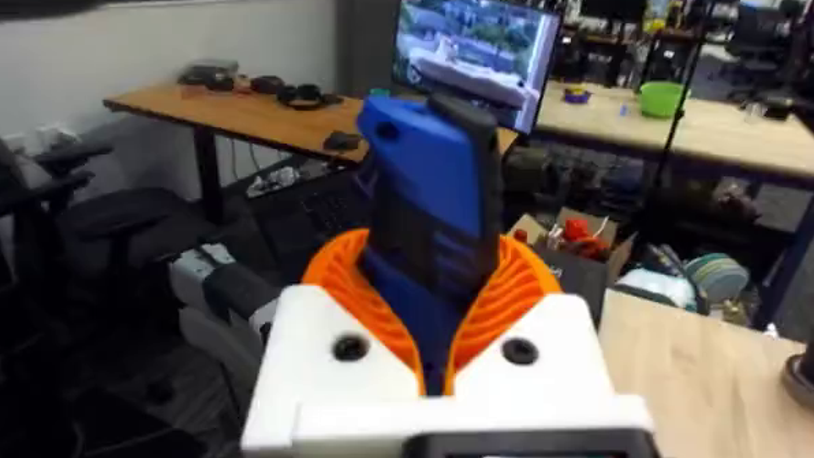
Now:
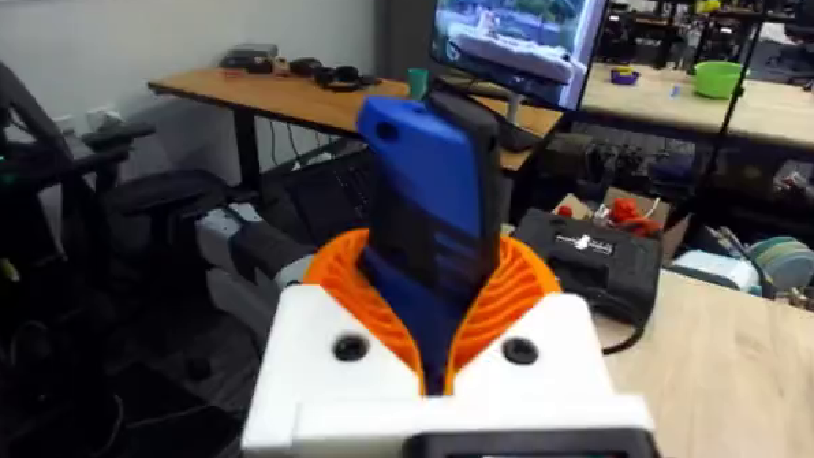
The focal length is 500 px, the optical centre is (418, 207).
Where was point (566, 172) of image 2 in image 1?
[523, 187]
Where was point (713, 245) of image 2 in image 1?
[655, 263]
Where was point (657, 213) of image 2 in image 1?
[605, 233]
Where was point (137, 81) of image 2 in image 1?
[91, 100]
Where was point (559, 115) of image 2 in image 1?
[515, 136]
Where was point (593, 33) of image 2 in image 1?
[546, 60]
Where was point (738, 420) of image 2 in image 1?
[672, 429]
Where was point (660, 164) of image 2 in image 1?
[612, 176]
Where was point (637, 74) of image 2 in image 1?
[588, 93]
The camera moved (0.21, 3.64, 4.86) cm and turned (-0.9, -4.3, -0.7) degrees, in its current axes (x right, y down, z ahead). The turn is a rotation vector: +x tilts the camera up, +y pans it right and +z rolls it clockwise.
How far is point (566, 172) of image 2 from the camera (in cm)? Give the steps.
In image 1: (523, 187)
Lens distortion: small
Without the rotation = (523, 187) rotated by (0.9, 4.3, 0.7) degrees = (563, 180)
Parallax in y = 180 − 172 = 8 px, too small to triangulate
Depth by eye ≈ 285.8 cm
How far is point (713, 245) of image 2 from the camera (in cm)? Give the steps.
In image 1: (655, 263)
Lens distortion: small
Without the rotation = (655, 263) rotated by (0.9, 4.3, 0.7) degrees = (702, 260)
Parallax in y = 260 − 245 = 15 px
Pixels from centre = 260 − 207 = 53 px
Depth = (focal length × move down − pixels from centre × move ahead) ÷ parallax = (500 × 3.64 − 53 × 4.86) ÷ 15 = (1820 − 257.58) ÷ 15 = 1562.42 ÷ 15 = 104.2 cm
